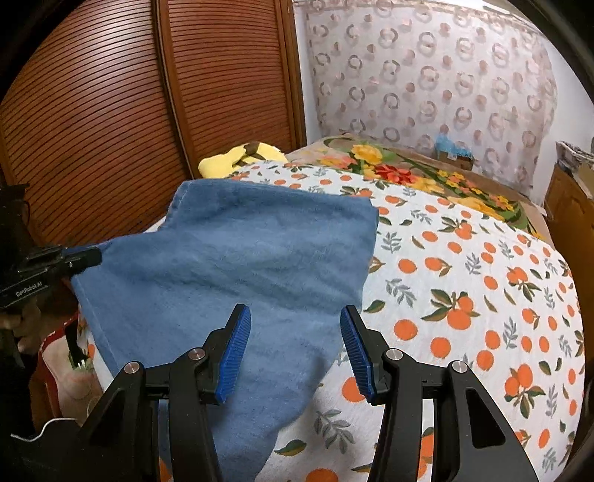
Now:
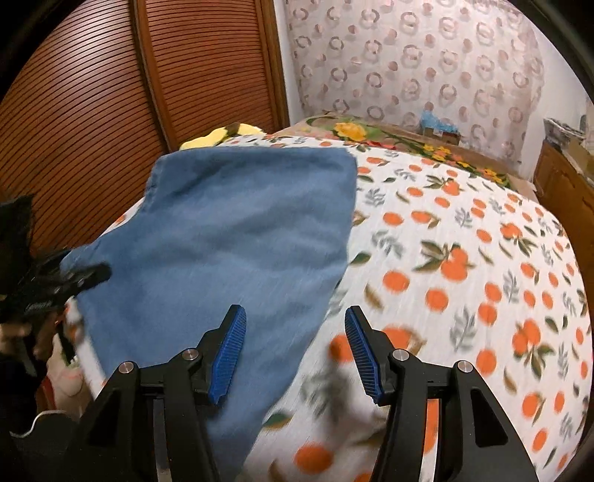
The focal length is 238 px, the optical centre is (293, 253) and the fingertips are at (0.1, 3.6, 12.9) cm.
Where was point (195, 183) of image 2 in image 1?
[217, 213]
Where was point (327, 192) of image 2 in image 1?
[348, 241]
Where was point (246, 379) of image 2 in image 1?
[256, 400]
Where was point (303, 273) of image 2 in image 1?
[318, 315]
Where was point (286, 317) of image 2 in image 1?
[299, 353]
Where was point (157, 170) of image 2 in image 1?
[180, 194]
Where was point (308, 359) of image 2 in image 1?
[321, 397]
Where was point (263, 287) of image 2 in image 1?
[277, 323]
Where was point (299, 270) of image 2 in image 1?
[314, 313]
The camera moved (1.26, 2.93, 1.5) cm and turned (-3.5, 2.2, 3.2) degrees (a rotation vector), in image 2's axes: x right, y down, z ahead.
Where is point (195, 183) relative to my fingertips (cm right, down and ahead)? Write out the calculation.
In image 1: (217, 213)
Lens distortion: too large to triangulate
Depth by eye ≈ 25.1 cm
Right of the camera ≈ -11.4 cm
Down from the camera ≈ -8.3 cm
Offset = (right, down, depth) − fingertips = (-11.4, -8.3, 25.1) − (0.1, 3.6, 12.9) = (-11.5, -11.9, 12.2) cm
Between the fingers? no
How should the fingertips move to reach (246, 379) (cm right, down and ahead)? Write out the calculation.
In image 1: (256, 400)
Lens distortion: too large to triangulate
Depth by eye ≈ 12.8 cm
Right of the camera ≈ -2.9 cm
Down from the camera ≈ 7.7 cm
Offset = (right, down, depth) − fingertips = (-2.9, 7.7, 12.8) − (0.1, 3.6, 12.9) = (-3.0, 4.1, -0.1) cm
Between the fingers? no
